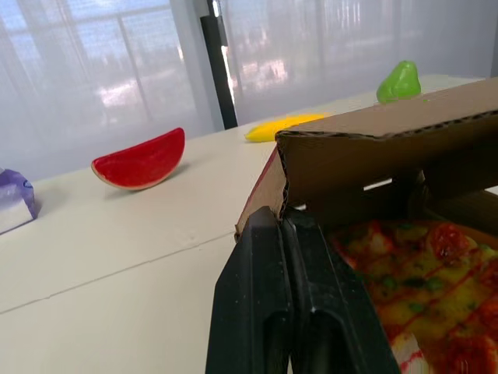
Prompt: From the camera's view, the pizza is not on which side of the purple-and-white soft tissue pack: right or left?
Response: left

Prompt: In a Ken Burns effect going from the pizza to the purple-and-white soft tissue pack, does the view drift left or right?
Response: left

